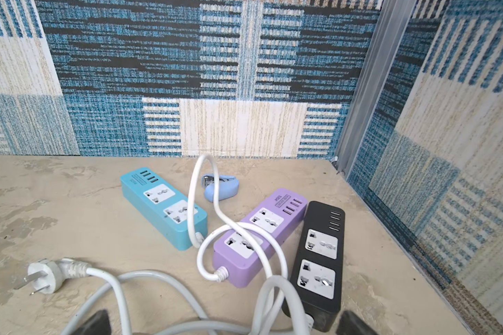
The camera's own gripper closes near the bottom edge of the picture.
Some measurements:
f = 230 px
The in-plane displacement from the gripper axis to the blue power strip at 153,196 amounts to 4.1 in left and 2.4 in down.
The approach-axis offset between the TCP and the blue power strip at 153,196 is 9.1 in.
